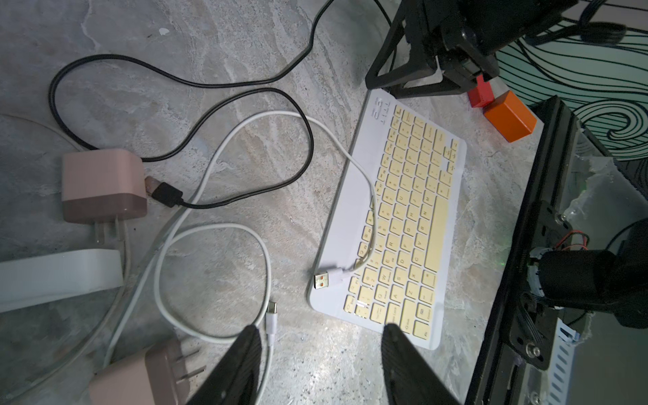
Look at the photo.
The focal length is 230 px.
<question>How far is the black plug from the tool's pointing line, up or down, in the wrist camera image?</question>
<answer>1.6 centimetres up.</answer>
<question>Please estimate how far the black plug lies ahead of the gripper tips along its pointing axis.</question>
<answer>~10.7 centimetres.</answer>
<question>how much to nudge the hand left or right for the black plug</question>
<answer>12.8 centimetres to the left.</answer>
